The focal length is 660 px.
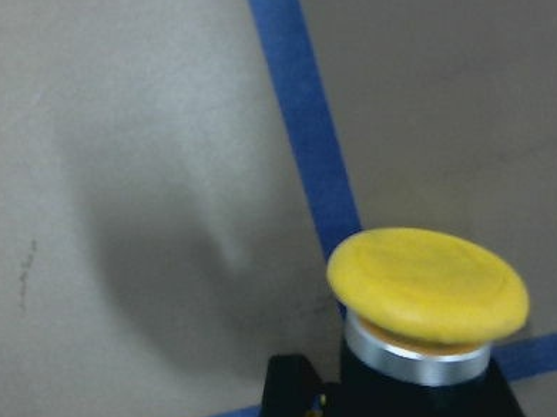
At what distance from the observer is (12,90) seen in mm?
141

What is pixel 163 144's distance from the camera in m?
0.14

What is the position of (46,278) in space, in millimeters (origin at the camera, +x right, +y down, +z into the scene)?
(-52, 15, 155)

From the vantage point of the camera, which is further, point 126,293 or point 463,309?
point 126,293

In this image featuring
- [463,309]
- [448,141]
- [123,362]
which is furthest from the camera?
[123,362]

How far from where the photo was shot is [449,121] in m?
0.14

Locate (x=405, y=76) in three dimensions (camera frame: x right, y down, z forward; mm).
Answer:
(27, -28, 136)

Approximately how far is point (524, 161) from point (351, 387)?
0.06 metres

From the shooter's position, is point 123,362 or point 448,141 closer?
point 448,141

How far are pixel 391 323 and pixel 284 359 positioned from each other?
0.132ft

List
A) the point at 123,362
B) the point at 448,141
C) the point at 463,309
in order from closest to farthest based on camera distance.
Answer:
the point at 463,309, the point at 448,141, the point at 123,362

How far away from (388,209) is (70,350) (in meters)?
0.08

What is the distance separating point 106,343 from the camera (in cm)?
15.9

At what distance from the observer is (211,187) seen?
0.479 feet

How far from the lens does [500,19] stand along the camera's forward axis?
13.2 cm

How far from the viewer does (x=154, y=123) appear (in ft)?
0.47

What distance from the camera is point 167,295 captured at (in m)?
0.15

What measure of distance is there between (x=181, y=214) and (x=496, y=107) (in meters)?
0.07

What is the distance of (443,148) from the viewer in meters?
0.14

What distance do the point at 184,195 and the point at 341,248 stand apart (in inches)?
1.44

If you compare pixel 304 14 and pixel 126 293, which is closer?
pixel 304 14

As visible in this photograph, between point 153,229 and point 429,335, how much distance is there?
6.5 cm

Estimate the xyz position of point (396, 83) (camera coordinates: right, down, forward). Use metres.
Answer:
(0.025, -0.026, 0.137)
